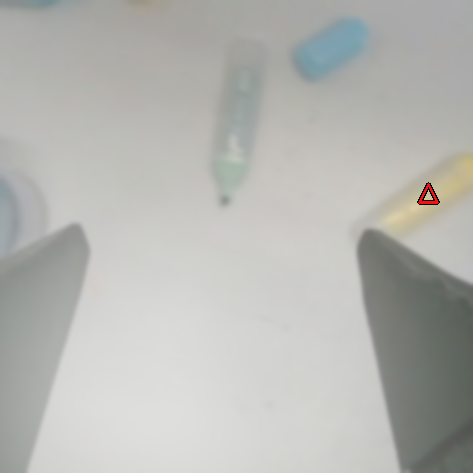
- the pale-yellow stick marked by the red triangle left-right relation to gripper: Right.
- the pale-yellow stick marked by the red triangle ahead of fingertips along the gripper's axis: 11.2 centimetres.
